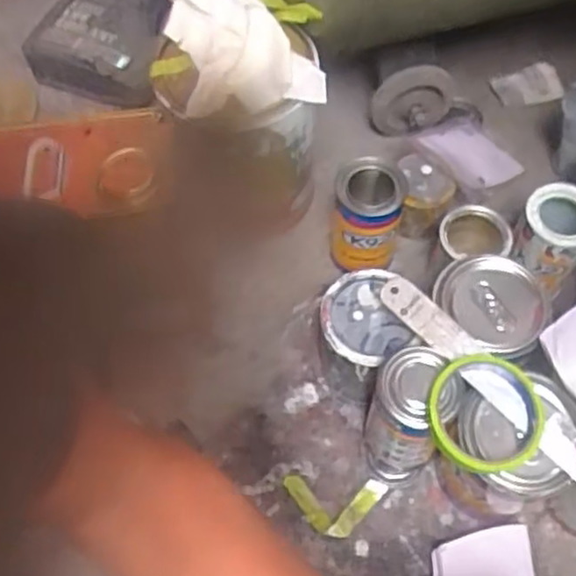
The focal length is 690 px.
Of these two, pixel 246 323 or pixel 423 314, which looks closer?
pixel 423 314

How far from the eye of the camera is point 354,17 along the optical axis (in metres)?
0.666

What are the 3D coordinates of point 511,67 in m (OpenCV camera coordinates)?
(0.321, -0.315, 0.967)

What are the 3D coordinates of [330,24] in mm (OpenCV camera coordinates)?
(42, -262, 675)

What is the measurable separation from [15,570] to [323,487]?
29.1cm

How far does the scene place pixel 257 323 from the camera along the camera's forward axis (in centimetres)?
77.9

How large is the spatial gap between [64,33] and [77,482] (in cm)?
71.8

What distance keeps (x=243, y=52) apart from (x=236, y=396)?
0.353m

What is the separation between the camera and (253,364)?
75.4 centimetres

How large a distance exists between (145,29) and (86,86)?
0.109 metres

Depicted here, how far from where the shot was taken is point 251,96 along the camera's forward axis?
670 mm

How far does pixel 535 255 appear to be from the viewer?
2.314 feet

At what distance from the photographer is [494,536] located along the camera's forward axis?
0.659 meters

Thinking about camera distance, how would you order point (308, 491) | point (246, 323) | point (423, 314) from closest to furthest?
1. point (423, 314)
2. point (308, 491)
3. point (246, 323)

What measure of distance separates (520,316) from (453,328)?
0.249ft

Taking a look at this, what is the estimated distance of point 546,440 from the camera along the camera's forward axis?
1.860ft

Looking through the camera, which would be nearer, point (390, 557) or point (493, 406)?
point (493, 406)

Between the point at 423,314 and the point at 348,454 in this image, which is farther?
the point at 348,454

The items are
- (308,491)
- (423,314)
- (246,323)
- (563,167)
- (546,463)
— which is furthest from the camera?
(563,167)

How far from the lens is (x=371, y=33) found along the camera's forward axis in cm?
68.3

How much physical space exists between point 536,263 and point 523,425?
0.204 m

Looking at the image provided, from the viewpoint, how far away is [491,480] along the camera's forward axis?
0.571m

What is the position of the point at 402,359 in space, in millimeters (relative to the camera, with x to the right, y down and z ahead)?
(101, 62, 605)
